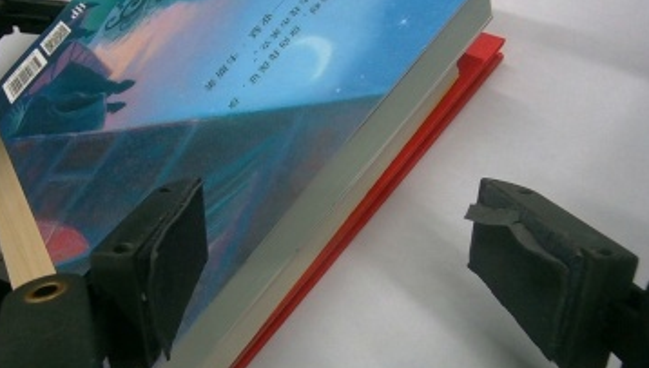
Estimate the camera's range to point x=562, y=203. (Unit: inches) 5.1 inches
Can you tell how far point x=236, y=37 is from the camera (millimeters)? 154 millimeters
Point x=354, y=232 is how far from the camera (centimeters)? 14.7 centimeters
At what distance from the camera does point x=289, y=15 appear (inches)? 5.8 inches
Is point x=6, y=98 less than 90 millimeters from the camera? No
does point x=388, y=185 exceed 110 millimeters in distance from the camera Yes
